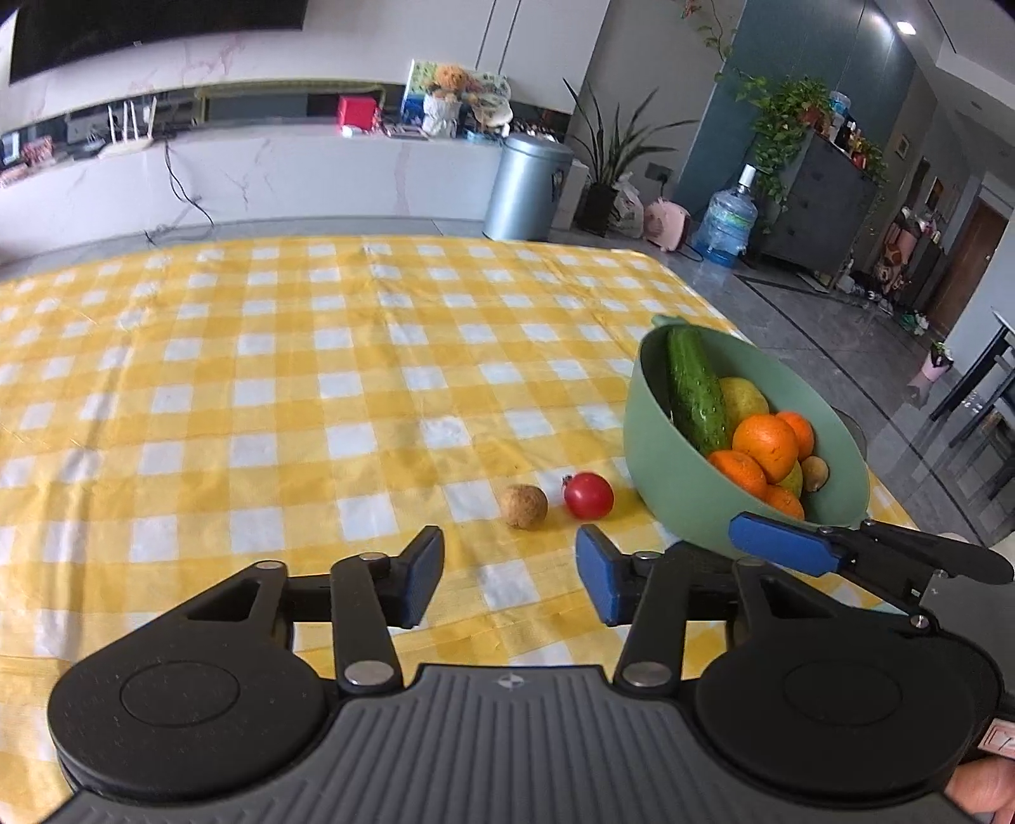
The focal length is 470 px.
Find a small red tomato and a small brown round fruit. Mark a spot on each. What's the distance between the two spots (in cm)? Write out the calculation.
Small red tomato: pixel (587, 493), depth ≈ 28.0 cm
Small brown round fruit: pixel (523, 504), depth ≈ 26.0 cm
Offset across the image ≈ 3.9 cm
Depth offset = 28.0 - 26.0 = 2.0 cm
Distance = √(offset across the image² + depth offset²) = √(3.9² + 2.0²) = 4.4 cm
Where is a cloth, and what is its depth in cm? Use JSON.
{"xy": [206, 413], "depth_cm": 26.9}
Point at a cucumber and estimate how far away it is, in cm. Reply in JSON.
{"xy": [696, 396], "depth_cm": 30.2}
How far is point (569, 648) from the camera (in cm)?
22.4
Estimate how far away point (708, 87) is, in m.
1.861
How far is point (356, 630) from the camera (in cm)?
7.2
